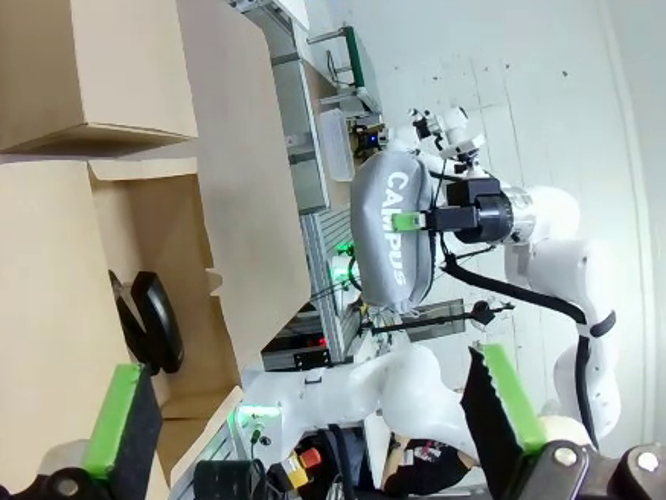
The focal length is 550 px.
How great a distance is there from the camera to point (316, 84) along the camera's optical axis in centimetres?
219.1

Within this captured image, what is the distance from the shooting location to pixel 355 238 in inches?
27.79

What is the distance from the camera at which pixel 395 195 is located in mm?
702

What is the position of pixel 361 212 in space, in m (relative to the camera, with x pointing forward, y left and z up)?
(0.693, -0.037, 0.047)

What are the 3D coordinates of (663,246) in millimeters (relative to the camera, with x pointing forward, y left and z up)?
(2992, -2042, 3)

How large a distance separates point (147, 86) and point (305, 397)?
74.9 centimetres

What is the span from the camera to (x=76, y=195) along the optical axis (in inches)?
12.69

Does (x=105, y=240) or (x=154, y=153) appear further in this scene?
(x=154, y=153)

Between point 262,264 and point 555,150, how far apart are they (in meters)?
2.984

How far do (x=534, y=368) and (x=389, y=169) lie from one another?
10.771 ft

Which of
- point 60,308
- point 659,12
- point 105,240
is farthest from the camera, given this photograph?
point 659,12

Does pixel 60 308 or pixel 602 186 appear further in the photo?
pixel 602 186

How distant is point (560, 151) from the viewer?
11.018 feet

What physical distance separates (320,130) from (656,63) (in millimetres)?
2009

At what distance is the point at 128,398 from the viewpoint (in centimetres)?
11.6

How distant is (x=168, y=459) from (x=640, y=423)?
397.2cm

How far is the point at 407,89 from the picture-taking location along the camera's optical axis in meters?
3.576

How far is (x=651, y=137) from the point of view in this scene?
290.9 centimetres

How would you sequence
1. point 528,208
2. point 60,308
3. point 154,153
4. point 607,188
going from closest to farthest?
point 60,308 < point 154,153 < point 528,208 < point 607,188

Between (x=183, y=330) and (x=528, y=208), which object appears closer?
(x=183, y=330)

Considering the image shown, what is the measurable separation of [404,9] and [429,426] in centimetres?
321.1

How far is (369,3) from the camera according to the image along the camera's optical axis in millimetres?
3549

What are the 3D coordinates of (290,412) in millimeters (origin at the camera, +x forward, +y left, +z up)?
(1039, 79, -315)
